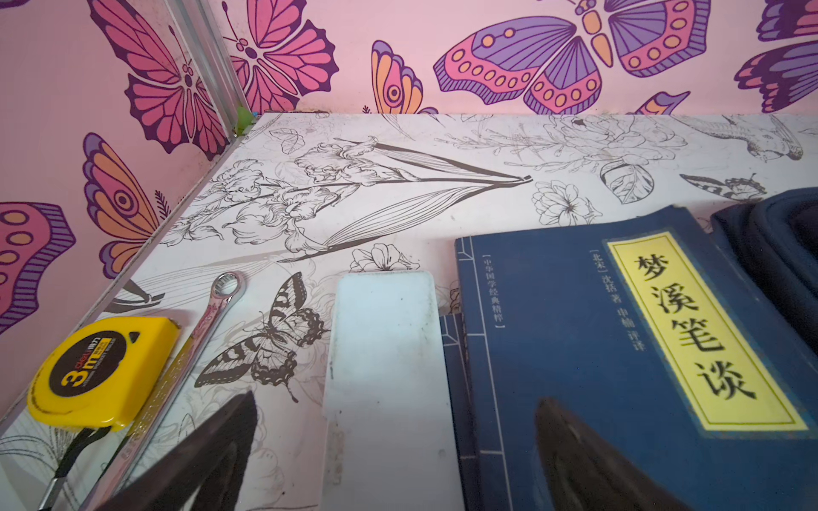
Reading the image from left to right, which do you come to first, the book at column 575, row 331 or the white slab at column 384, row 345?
the white slab
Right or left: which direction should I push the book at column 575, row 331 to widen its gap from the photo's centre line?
right
